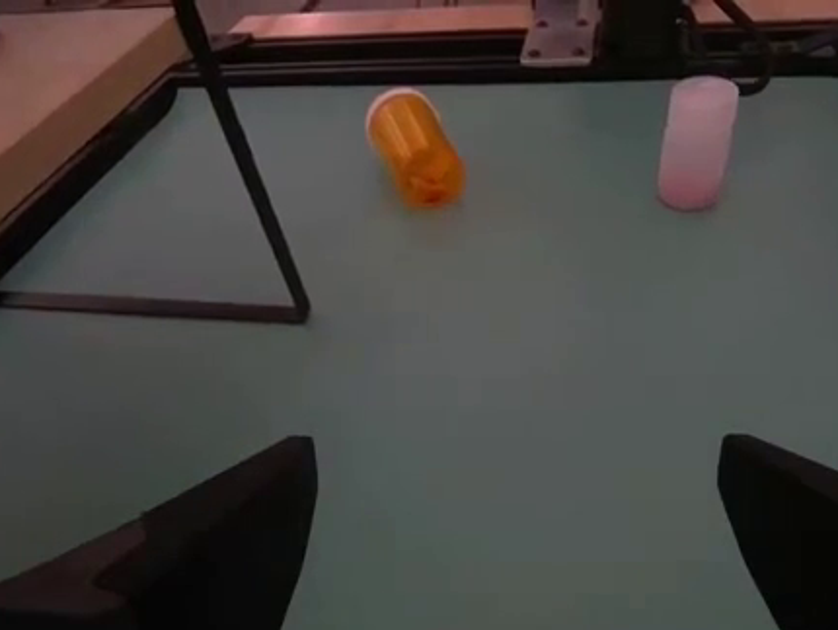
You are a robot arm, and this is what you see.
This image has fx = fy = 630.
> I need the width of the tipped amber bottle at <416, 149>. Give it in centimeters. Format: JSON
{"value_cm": 3.9}
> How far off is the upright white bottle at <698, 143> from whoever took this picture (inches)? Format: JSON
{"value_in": 12.3}
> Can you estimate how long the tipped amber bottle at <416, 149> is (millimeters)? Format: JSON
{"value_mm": 75}
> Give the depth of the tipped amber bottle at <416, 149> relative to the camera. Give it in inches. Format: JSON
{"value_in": 13.8}
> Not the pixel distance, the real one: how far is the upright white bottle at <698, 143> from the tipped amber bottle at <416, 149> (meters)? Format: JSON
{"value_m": 0.149}
